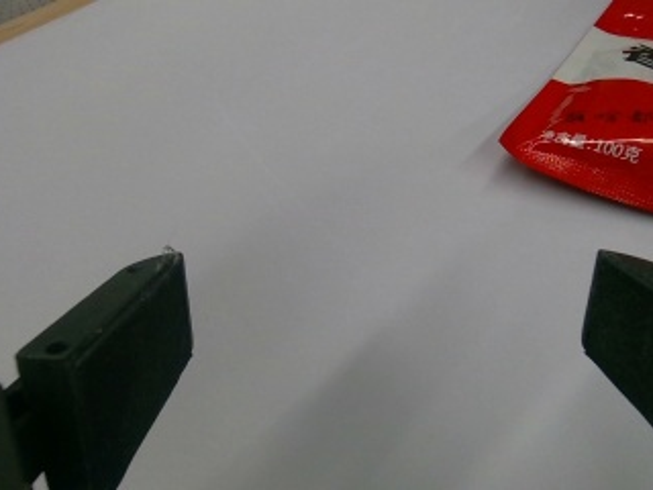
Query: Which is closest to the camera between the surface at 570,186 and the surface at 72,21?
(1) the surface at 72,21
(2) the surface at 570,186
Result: 2
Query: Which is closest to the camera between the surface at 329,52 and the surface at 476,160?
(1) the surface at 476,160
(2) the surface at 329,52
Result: 1
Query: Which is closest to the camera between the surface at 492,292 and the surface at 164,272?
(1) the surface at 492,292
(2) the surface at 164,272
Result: 2
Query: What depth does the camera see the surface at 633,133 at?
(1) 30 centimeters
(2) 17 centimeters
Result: 2
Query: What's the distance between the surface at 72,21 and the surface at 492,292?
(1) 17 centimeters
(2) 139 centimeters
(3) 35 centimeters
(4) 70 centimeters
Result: 3
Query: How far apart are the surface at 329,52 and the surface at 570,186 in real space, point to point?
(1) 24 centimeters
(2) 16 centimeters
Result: 2
